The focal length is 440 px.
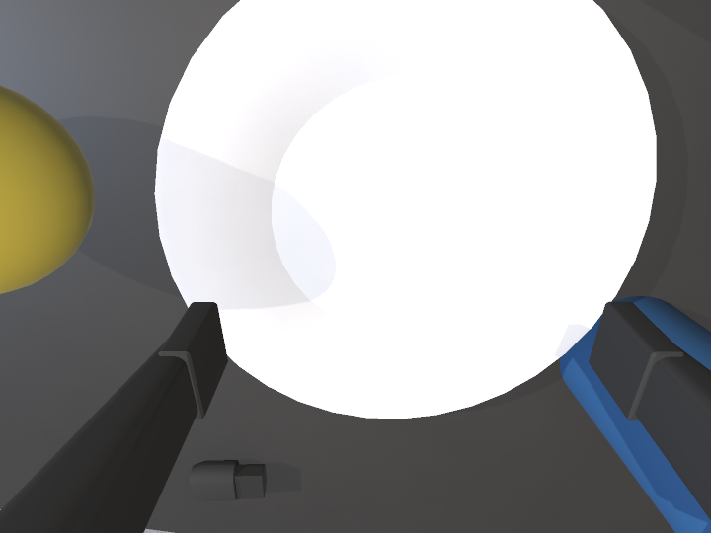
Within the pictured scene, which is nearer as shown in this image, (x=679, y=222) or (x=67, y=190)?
(x=67, y=190)

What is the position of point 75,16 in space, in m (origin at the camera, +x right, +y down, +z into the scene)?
(-0.104, -0.093, 0.162)

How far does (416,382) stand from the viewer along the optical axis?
222 millimetres

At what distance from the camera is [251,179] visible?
7.16 inches

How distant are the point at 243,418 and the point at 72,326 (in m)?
0.098

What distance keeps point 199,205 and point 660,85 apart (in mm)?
196

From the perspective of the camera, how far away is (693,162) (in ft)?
0.639

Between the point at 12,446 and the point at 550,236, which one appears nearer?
the point at 550,236

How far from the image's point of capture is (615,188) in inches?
7.24

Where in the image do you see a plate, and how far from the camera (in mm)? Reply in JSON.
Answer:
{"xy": [405, 192], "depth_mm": 191}

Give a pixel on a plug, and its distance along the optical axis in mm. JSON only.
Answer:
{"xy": [227, 481], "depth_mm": 242}

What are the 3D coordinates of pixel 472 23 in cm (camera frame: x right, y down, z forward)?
(4.2, -8.8, 15.9)

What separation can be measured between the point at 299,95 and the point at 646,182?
145 millimetres

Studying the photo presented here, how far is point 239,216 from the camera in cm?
18.7

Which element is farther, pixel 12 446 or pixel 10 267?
pixel 12 446

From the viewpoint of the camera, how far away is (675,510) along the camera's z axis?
0.511 ft

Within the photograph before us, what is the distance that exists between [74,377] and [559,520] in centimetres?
30.7

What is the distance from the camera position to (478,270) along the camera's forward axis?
20.8cm

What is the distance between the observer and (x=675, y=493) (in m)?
0.155
